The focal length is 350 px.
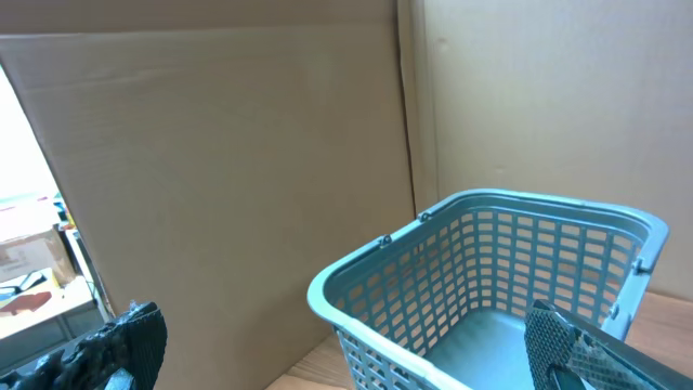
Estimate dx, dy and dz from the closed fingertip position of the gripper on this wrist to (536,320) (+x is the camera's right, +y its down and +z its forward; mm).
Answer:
(50, -2, -6)

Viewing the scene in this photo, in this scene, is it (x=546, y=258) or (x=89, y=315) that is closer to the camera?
(x=546, y=258)

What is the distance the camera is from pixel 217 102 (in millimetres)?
526

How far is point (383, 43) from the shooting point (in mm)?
803

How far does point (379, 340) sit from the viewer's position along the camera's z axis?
32.9cm

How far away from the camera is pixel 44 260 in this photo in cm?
160.8

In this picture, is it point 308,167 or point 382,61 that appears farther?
point 382,61

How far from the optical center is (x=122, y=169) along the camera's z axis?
1.465 ft

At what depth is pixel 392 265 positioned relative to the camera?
0.550 m

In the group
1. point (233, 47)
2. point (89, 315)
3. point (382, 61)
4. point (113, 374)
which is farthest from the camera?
point (89, 315)

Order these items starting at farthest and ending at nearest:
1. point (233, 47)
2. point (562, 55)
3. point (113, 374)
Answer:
point (562, 55) → point (233, 47) → point (113, 374)

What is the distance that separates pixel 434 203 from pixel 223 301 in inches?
25.41

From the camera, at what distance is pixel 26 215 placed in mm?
1767

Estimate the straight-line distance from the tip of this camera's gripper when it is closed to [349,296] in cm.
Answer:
40.4

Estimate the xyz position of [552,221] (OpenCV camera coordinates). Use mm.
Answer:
(335, 42, 571)

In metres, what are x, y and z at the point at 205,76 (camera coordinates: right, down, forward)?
(-0.207, -0.174, 0.509)

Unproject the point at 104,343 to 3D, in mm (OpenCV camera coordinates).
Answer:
(-50, 30, 72)

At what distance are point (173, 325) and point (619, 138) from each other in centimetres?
85.8

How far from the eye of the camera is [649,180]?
66.8 cm

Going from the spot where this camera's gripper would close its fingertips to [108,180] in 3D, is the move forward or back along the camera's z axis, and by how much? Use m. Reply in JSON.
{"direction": "forward", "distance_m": 0.341}

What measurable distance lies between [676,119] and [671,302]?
0.363 meters

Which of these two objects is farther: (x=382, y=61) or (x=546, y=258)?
(x=382, y=61)

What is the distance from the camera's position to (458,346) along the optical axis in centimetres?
63.6

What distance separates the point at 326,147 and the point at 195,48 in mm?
292

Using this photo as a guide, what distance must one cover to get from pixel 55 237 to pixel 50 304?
33.0cm

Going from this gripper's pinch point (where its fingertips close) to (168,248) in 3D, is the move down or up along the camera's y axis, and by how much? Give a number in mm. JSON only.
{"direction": "down", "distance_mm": 41}

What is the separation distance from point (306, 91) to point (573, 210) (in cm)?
49.1
